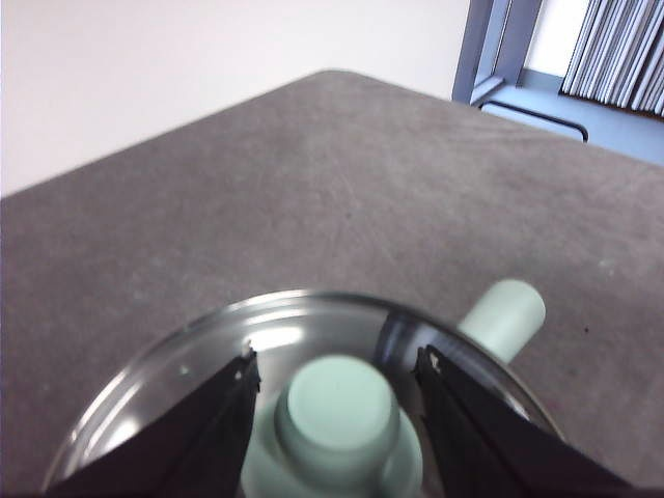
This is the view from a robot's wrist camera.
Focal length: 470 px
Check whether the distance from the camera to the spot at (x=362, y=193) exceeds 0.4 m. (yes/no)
Yes.
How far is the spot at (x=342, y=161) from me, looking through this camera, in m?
About 0.586 m.
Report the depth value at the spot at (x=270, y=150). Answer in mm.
About 593 mm.
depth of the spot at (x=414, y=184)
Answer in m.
About 0.555 m.
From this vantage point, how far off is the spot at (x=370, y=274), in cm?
About 43.0 cm.
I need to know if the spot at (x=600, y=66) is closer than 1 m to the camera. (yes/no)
No.
